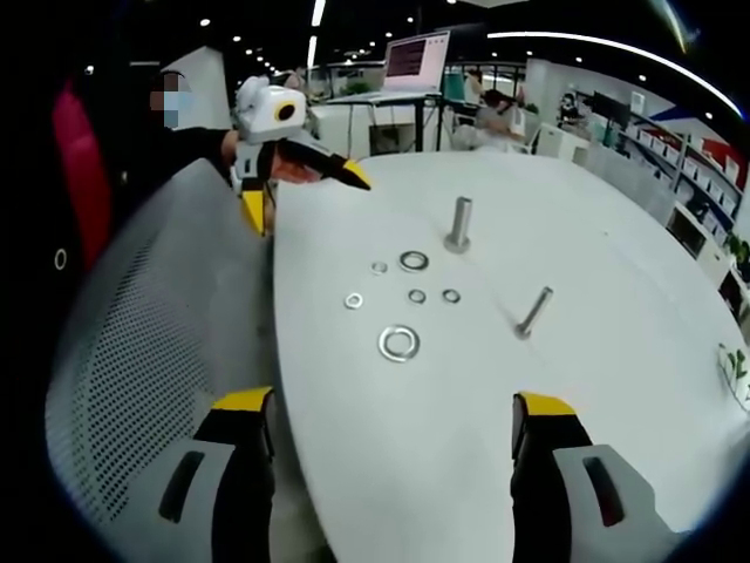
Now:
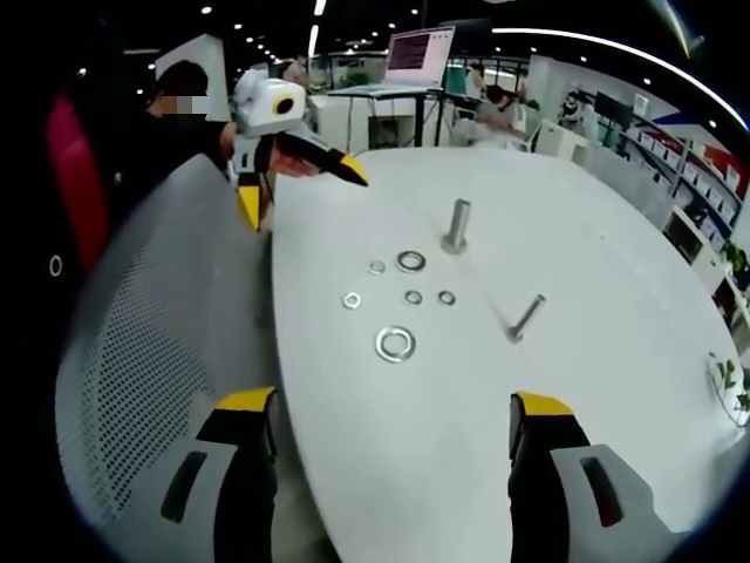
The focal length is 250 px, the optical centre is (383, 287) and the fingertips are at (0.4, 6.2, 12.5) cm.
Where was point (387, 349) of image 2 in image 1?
[390, 348]
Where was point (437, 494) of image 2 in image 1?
[443, 498]
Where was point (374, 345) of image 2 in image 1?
[377, 345]
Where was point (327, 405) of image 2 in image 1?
[328, 406]
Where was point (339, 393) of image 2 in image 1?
[340, 394]
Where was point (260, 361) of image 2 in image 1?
[263, 363]
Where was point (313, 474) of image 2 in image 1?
[313, 476]
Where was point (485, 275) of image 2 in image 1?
[490, 272]
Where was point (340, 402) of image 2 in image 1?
[341, 404]
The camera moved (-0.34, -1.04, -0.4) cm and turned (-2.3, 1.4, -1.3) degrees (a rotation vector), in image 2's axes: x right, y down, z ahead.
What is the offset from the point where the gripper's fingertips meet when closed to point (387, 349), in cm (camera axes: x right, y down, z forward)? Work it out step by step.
Same point in image 1: (390, 348)
Lens distortion: small
Without the rotation = (390, 348) rotated by (2.3, -1.4, 1.3) degrees = (383, 338)
Parallax in y = 338 - 349 = -11 px
Pixels from centre = 338 - 287 = 51 px
Depth = (focal length * move down - pixels from centre * move ahead) / parallax = (250 * (-1.04) - 51 * (-0.4)) / (-11) = (-260 - (-20.4)) / (-11) = -239.6 / (-11) = 21.8 cm
Right of the camera = (x - centre x) * depth / focal length = (387 - 383) * 21.8 / 250 = 0.3 cm
Down from the camera = (y - centre y) * depth / focal length = (349 - 287) * 21.8 / 250 = 5.4 cm
Offset = (right, down, depth) - fingertips = (0.3, 5.4, 21.8) - (0.4, 6.2, 12.5) = (-0.1, -0.8, 9.3) cm
Between the fingers? no
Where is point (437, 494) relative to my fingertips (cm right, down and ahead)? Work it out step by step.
Same point in image 1: (443, 498)
Lens distortion: too large to triangulate
Estimated depth ≈ 13.1 cm
Right of the camera ≈ 3.9 cm
Down from the camera ≈ 15.0 cm
Offset = (right, down, depth) - fingertips = (3.9, 15.0, 13.1) - (0.4, 6.2, 12.5) = (3.5, 8.8, 0.6) cm
Between the fingers? no
